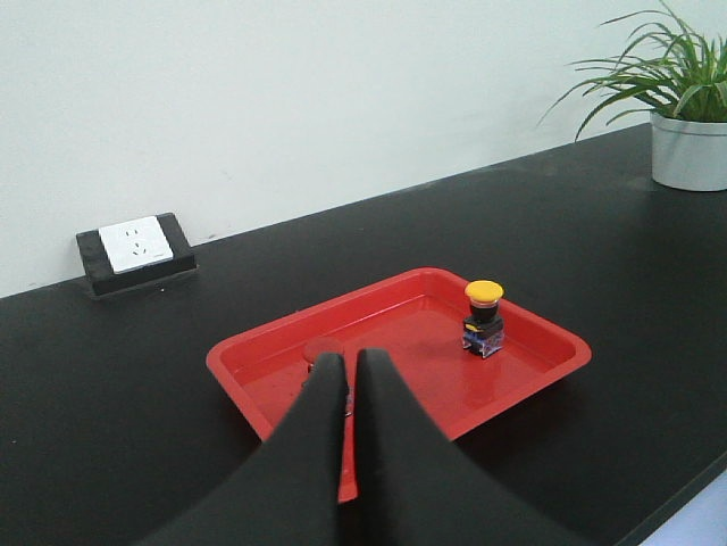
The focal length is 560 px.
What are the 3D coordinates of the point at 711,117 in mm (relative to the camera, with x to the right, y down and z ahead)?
(629, -227, 982)

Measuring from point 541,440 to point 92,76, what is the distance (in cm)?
73.3

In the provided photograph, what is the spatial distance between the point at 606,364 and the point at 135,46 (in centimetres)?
74.0

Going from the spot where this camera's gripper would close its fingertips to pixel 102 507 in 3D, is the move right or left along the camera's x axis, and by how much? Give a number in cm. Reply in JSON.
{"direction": "left", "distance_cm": 20.4}

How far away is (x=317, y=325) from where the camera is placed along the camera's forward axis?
0.66 meters

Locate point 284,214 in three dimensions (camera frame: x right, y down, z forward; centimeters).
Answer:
(-12.3, -6.2, 103.3)

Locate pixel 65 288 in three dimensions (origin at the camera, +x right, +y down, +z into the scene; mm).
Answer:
(-425, 60, 838)

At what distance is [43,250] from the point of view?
2.735 ft

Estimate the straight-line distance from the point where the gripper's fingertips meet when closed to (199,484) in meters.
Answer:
0.41

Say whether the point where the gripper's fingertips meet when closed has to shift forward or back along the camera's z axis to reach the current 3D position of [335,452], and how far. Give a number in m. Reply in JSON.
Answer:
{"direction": "back", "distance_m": 0.038}

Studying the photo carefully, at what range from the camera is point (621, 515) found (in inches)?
16.78

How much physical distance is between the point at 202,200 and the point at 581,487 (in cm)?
70.6

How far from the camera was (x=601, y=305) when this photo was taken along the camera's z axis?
0.70m

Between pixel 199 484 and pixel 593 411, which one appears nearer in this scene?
pixel 199 484

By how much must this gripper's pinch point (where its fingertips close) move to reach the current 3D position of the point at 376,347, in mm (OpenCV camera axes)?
(29, 83, 518)

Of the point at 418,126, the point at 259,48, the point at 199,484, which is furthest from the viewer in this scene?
the point at 418,126

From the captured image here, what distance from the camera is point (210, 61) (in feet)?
2.85

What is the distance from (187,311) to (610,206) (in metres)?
0.74

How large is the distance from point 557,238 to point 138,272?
2.111 feet

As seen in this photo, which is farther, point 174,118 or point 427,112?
point 427,112

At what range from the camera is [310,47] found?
0.95 metres

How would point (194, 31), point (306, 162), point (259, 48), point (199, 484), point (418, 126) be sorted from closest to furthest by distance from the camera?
point (199, 484) < point (194, 31) < point (259, 48) < point (306, 162) < point (418, 126)

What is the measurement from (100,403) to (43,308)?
268mm

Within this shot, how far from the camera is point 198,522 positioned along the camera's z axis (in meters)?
0.06

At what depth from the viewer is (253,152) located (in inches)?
37.83

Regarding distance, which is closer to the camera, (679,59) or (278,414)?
(278,414)

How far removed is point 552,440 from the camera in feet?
1.64
